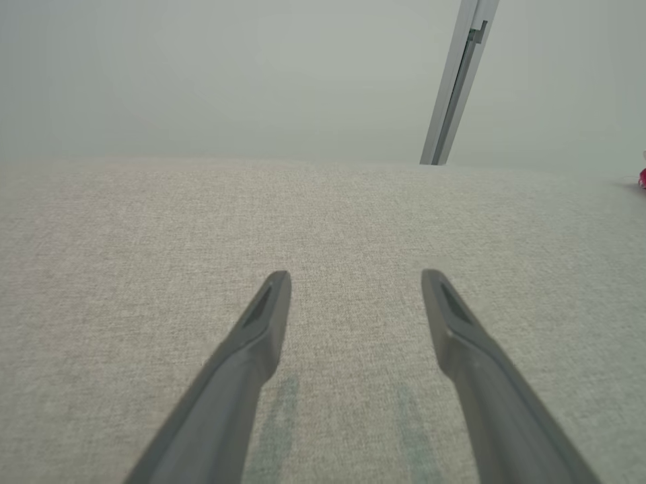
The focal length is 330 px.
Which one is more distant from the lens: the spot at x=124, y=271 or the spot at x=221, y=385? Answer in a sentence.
Measured from the camera, the farther of the spot at x=124, y=271 and the spot at x=221, y=385 is the spot at x=124, y=271.

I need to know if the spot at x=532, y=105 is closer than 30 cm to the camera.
nope

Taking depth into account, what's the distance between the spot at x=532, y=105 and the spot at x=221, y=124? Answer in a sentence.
The straight-line distance between the spot at x=532, y=105 and the spot at x=221, y=124 is 60.8 cm.

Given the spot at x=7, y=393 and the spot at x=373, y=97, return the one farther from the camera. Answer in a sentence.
Ranking the spot at x=7, y=393 and the spot at x=373, y=97 by depth, the farther comes out as the spot at x=373, y=97.

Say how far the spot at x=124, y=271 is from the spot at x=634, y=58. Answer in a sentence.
From the spot at x=124, y=271 to the spot at x=634, y=58 it is 92.1 cm.

